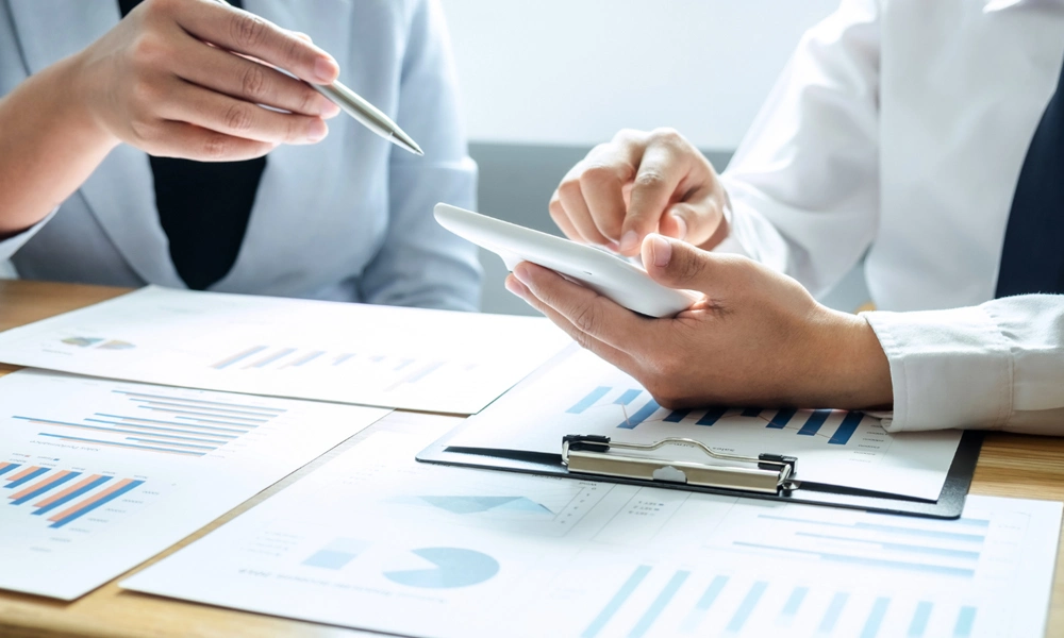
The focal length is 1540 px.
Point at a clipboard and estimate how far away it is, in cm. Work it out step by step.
Pixel: (710, 476)
Endpoints: (425, 451), (965, 493)
Size in the image = sqrt((965 - 425)^2 + (493 - 451)^2) = 542 px
Real size ≈ 21.7 cm
Distance = focal length * real size / size in the image = 1540 * 21.7 / 542 = 61.7 cm
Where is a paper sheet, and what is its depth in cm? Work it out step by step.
Pixel: (731, 432)
Endpoints: (471, 419), (948, 462)
Size in the image = sqrt((948 - 471)^2 + (462 - 419)^2) = 479 px
Real size ≈ 20.9 cm
Distance = focal length * real size / size in the image = 1540 * 20.9 / 479 = 67.2 cm
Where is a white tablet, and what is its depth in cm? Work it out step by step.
Pixel: (566, 262)
Endpoints: (434, 211), (687, 306)
Size in the image = sqrt((687 - 434)^2 + (306 - 211)^2) = 270 px
Real size ≈ 11.5 cm
Distance = focal length * real size / size in the image = 1540 * 11.5 / 270 = 65.6 cm
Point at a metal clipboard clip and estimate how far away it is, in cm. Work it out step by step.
Pixel: (677, 470)
Endpoints: (562, 451), (796, 481)
Size in the image = sqrt((796 - 562)^2 + (481 - 451)^2) = 236 px
Real size ≈ 9.4 cm
Distance = focal length * real size / size in the image = 1540 * 9.4 / 236 = 61.3 cm
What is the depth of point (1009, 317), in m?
0.689
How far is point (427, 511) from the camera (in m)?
0.591
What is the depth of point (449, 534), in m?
0.570
